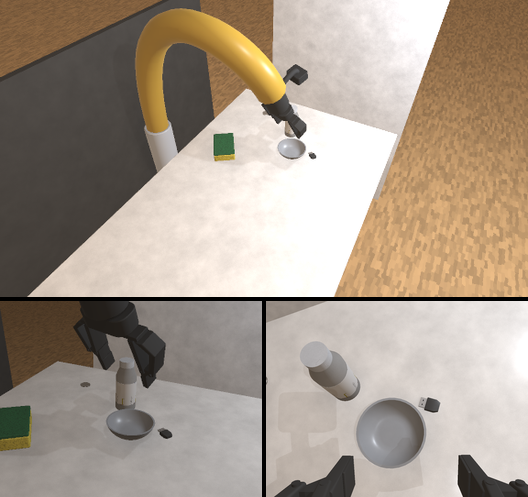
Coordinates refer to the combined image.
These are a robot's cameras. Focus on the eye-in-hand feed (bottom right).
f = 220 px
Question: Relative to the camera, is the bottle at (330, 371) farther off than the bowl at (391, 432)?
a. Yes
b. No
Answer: b

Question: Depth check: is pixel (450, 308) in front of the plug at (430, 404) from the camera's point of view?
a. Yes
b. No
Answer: b

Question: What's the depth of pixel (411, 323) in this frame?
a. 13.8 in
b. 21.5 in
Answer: a

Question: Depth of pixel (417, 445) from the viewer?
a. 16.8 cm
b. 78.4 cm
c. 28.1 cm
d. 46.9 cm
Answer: c

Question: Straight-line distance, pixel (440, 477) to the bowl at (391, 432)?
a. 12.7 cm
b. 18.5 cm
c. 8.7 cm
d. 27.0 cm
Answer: c

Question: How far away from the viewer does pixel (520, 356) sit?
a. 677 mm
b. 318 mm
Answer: b

